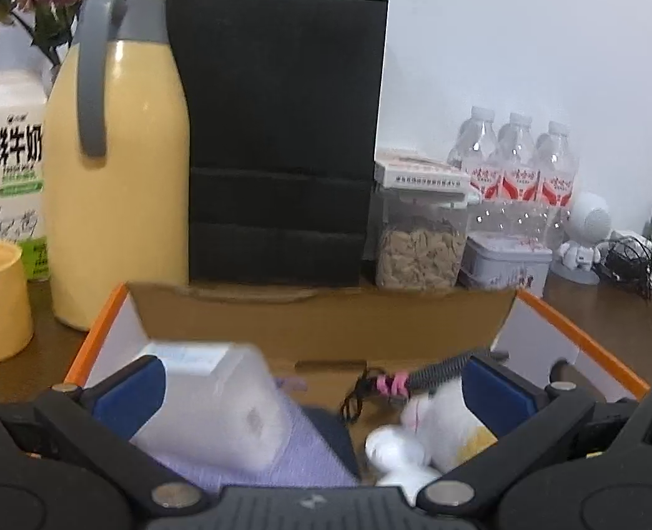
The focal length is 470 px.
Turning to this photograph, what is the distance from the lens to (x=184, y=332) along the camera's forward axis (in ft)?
1.12

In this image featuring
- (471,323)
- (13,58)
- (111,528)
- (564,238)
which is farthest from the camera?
(564,238)

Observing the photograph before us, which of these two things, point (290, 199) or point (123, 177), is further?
point (290, 199)

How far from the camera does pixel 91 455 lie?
0.222 ft

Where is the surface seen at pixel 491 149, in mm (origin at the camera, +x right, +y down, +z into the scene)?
(229, -157, 599)

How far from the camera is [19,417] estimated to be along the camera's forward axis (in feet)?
0.26

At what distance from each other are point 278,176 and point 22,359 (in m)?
0.32

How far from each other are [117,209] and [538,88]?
583 mm

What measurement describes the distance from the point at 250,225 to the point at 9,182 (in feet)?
0.90

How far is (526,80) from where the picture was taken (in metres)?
0.59

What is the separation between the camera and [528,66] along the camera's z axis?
586 mm

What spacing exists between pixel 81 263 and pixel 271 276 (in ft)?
0.74

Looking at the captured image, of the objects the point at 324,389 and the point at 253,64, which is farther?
the point at 253,64

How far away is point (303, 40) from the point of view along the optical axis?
45.0 cm

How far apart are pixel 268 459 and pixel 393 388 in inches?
4.56

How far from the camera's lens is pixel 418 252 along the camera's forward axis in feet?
1.71

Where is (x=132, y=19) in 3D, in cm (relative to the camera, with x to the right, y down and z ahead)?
(-15.8, -20.0, 31.9)

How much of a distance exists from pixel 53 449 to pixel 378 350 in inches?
12.42

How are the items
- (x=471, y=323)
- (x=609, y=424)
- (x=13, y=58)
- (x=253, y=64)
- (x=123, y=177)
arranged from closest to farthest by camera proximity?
(x=609, y=424)
(x=123, y=177)
(x=471, y=323)
(x=253, y=64)
(x=13, y=58)

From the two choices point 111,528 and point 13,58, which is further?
point 13,58

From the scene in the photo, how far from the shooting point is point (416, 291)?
1.196 feet

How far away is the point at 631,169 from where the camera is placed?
0.66 metres

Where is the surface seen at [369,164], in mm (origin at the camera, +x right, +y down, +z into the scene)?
(47, -107, 491)
